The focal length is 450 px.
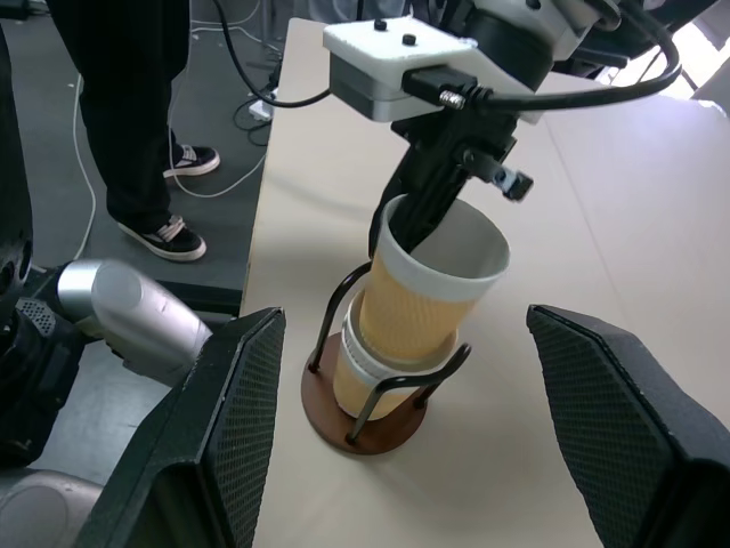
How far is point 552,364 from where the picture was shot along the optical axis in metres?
0.09

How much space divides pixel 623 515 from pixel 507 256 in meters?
0.16

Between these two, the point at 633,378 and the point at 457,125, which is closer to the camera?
the point at 633,378

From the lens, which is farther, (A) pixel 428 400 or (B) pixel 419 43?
(A) pixel 428 400

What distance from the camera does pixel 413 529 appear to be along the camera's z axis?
1.035 feet

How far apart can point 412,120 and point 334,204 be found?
26.8 centimetres

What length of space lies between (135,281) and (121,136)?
0.60 metres

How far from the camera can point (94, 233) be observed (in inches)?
47.44

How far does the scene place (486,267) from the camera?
0.773 ft

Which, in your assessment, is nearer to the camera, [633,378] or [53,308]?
[633,378]

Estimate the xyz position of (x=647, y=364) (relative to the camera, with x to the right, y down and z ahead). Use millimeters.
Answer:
(46, 15, 71)

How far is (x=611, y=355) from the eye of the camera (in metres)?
0.07

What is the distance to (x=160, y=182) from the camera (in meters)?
1.11

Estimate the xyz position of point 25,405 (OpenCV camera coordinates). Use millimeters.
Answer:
(-303, 120, 401)

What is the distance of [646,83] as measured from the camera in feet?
0.54

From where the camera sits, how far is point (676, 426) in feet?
0.20

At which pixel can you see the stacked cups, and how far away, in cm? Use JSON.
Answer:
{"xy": [422, 309], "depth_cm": 22.5}

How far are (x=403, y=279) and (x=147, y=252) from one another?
1.16 metres
